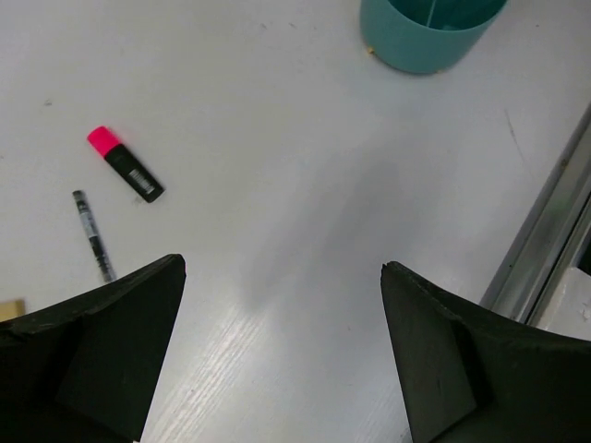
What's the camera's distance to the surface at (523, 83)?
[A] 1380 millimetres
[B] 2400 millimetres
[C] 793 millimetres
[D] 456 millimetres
D
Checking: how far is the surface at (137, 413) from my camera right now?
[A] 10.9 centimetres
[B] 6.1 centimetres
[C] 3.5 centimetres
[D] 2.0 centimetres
A
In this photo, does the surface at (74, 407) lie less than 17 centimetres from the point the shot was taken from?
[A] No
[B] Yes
B
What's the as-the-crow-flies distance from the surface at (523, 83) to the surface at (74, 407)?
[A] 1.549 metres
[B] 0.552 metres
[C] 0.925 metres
B
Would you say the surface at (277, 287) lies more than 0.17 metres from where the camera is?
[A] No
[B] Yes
B
